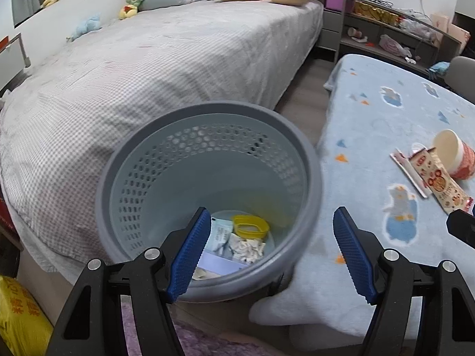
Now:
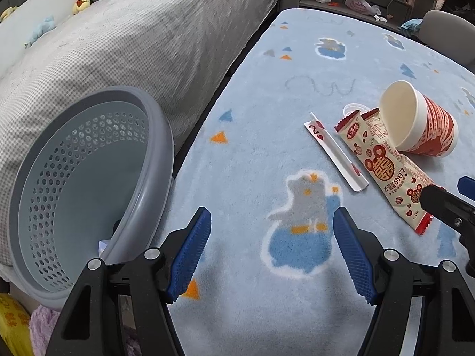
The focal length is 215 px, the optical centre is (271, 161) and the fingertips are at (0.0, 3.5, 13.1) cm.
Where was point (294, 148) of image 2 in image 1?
[388, 169]
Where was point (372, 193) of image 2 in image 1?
[432, 199]
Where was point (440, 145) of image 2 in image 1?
[468, 171]
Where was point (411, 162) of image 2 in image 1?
[454, 181]
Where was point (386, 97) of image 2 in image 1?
[437, 140]
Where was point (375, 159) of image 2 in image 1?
[435, 178]
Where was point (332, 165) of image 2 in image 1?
[410, 181]
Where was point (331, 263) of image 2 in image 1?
[417, 238]
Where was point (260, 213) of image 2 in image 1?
[378, 207]
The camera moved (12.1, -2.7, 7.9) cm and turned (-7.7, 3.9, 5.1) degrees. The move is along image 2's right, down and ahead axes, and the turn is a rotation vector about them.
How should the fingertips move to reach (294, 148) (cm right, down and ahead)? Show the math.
Same point in image 1: (388, 169)
Lens distortion: too large to triangulate
Estimated depth ~ 19.4 cm
Right of the camera = (x - centre x) * depth / focal length = (294 - 271) * 19.4 / 215 = 2.1 cm
Down from the camera = (y - centre y) * depth / focal length = (148 - 161) * 19.4 / 215 = -1.2 cm
Offset = (right, down, depth) - fingertips = (2.1, -1.2, 19.4) - (0.0, 3.5, 13.1) = (2.1, -4.7, 6.3) cm
Is that point where the fingertips would close? no
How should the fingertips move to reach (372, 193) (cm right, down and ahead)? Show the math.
Same point in image 1: (432, 199)
Lens distortion: too large to triangulate
Estimated depth ~ 17.2 cm
Right of the camera ~ 8.9 cm
Down from the camera ~ 2.7 cm
Offset = (right, down, depth) - fingertips = (8.9, 2.7, 17.2) - (0.0, 3.5, 13.1) = (8.9, -0.8, 4.1) cm
Is that point where the fingertips would close? no
